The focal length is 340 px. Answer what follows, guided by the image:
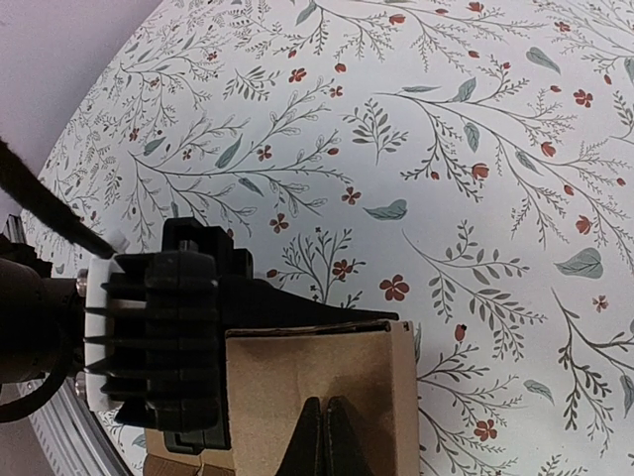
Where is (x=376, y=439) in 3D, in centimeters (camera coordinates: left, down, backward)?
(-1.8, 6.3, -9.1)

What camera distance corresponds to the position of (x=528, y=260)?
17.5 cm

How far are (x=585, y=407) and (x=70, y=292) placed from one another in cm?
28.1

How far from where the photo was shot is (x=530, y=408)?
0.15 meters

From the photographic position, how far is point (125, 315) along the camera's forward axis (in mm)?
89

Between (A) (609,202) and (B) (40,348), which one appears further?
(A) (609,202)

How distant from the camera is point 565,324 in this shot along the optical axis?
157 millimetres

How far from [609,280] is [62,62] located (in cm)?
73.3

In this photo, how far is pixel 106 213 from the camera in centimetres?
32.2

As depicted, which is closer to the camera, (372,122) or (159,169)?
(372,122)

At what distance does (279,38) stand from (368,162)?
0.18m

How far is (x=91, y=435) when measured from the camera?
10.14 inches

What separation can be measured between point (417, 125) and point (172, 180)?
0.22 meters

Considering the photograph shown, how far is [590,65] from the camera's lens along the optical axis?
0.600ft

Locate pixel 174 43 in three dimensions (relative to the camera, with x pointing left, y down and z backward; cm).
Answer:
(19.0, -25.6, -37.1)

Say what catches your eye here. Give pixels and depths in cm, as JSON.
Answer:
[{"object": "cardboard panel", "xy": [268, 387], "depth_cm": 10.4}]

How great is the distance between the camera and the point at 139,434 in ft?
0.77
